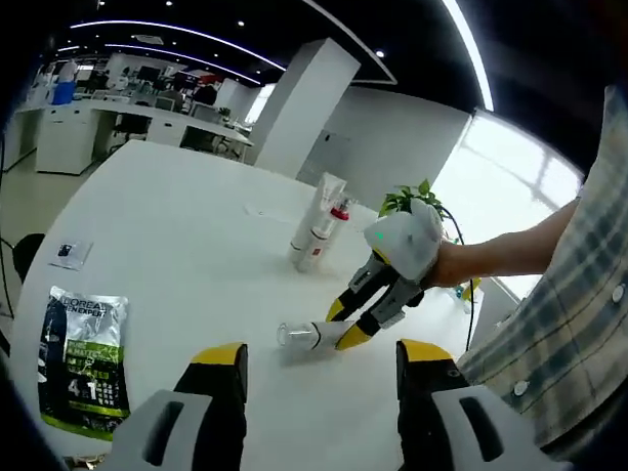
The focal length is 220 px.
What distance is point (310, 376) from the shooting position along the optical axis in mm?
215

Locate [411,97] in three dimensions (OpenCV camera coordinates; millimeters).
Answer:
(1444, -2106, 2547)

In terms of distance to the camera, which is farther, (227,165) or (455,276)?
(227,165)

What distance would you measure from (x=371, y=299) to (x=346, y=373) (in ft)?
0.722

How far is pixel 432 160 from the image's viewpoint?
2.332 meters

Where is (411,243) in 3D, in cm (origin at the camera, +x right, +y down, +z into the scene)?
(9.5, 0.7, 19.7)

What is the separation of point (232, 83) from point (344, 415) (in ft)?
23.693

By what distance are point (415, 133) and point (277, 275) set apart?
2.976 metres

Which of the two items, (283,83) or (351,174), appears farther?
(351,174)

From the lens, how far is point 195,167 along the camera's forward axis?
2.139 ft

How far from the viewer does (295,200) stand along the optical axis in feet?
2.776

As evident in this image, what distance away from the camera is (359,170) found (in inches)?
121.64

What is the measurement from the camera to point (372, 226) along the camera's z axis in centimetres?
22.9

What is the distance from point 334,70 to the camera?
2261mm

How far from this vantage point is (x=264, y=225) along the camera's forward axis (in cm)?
51.5

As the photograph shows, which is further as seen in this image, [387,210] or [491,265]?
[387,210]

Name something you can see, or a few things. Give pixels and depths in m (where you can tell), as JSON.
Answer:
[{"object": "plaid shirt", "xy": [576, 325]}, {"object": "small card", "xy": [68, 253]}, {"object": "potted plant", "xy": [424, 189], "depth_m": 1.093}]

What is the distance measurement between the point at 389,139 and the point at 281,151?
1.540 m
